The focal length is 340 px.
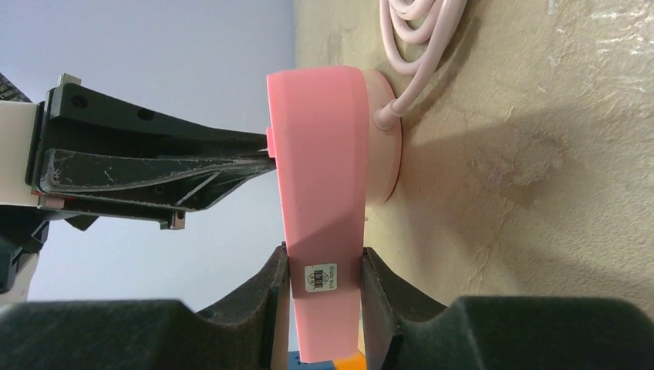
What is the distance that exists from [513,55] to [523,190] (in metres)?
0.047

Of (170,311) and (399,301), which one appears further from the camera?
(399,301)

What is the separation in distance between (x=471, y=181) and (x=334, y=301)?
0.077 m

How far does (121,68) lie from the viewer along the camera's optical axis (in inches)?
25.61

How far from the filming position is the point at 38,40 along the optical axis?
0.615 m

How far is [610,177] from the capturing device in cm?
8.5

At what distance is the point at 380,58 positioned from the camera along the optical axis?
234mm

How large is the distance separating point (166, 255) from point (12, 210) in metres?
0.503

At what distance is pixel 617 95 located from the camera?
82mm

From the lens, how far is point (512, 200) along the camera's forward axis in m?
0.120

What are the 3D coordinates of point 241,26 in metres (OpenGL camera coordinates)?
(-0.188, 0.335, -0.684)

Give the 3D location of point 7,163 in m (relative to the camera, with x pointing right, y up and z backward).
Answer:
(-0.170, 0.014, -0.172)

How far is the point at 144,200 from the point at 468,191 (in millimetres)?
191

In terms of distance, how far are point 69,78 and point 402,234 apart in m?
0.222

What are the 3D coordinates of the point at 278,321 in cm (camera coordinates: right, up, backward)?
(-1.2, -2.9, -7.4)

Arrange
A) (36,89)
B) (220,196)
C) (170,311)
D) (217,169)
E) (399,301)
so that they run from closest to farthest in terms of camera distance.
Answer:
(170,311), (399,301), (217,169), (220,196), (36,89)

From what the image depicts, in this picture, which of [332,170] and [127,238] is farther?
[127,238]

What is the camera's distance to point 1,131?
0.172 m

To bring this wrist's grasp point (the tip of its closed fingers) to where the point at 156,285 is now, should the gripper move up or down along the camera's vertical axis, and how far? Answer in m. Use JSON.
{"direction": "down", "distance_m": 0.183}

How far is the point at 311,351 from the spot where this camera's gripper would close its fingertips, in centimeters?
5.2

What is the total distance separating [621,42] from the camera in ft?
0.265

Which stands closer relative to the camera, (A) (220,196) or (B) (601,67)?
(B) (601,67)

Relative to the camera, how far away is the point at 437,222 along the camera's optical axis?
0.172 meters

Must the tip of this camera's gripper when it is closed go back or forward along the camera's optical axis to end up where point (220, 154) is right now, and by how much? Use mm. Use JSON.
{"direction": "forward", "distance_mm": 73}

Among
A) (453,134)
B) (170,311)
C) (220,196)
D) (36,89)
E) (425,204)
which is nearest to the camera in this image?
(170,311)

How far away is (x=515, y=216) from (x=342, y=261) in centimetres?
6.5

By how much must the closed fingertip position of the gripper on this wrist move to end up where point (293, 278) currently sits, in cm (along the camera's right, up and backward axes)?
(-1.0, 0.0, 5.0)
